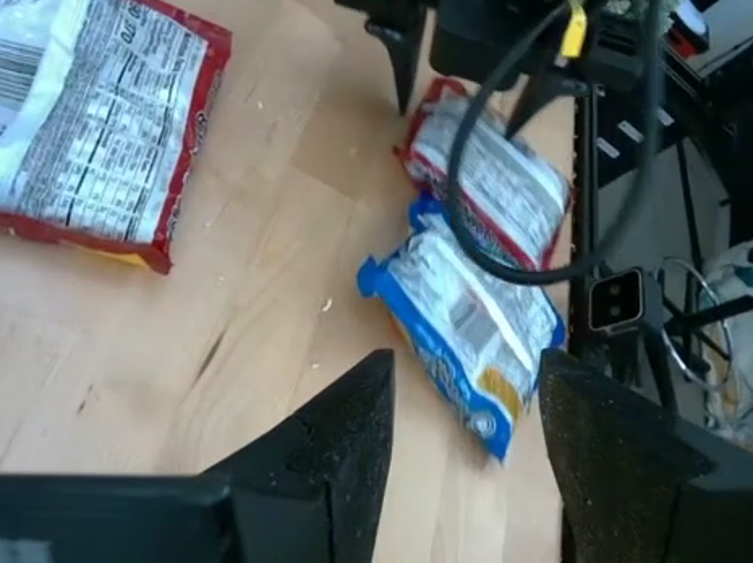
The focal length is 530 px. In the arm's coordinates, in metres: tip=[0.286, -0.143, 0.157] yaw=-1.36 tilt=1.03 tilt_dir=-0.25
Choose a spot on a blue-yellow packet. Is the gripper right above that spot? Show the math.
Blue-yellow packet: pixel (468, 327)
Where the gripper would land: (213, 477)
Error right in the picture ≈ 0.112 m
Error up in the picture ≈ 0.084 m
Picture right, in the arm's axes = (cos(yaw), sin(yaw)) = (cos(-1.36), sin(-1.36)) = (0.209, -0.978)
Picture up, in the arm's axes = (-sin(yaw), cos(yaw)) = (0.978, 0.209)
Move = error right · picture right + error up · picture up = 0.112 · (0.209, -0.978) + 0.084 · (0.978, 0.209) = (0.106, -0.092) m
New position = tip + move = (0.286, -0.143) + (0.106, -0.092) = (0.392, -0.235) m
Distance to move = √(0.106² + (-0.092)²) = 0.140 m
Lined up (within 0.02 m)? 0.140 ≥ 0.02, so no
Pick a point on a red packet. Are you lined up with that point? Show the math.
Red packet: pixel (496, 175)
Where the gripper would land: (213, 477)
Error right in the picture ≈ 0.136 m
Error up in the picture ≈ 0.202 m
Picture right, in the arm's axes = (cos(yaw), sin(yaw)) = (cos(-1.36), sin(-1.36)) = (0.209, -0.978)
Picture up, in the arm's axes = (-sin(yaw), cos(yaw)) = (0.978, 0.209)
Move = error right · picture right + error up · picture up = 0.136 · (0.209, -0.978) + 0.202 · (0.978, 0.209) = (0.226, -0.091) m
New position = tip + move = (0.286, -0.143) + (0.226, -0.091) = (0.512, -0.234) m
Distance to move = √(0.226² + (-0.091)²) = 0.244 m
Lined up (within 0.02 m)? 0.244 ≥ 0.02, so no
